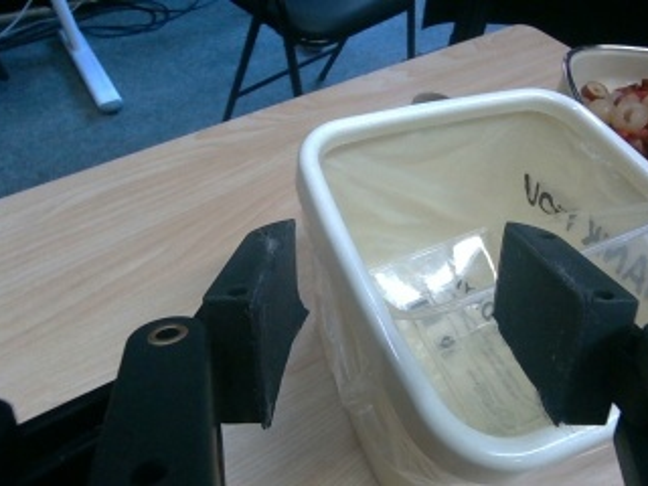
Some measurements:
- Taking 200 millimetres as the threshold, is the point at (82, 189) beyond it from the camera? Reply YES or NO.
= YES
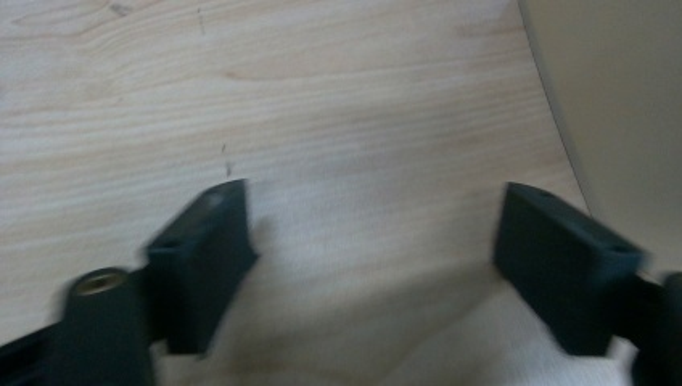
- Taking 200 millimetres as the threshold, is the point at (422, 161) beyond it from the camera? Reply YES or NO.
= NO
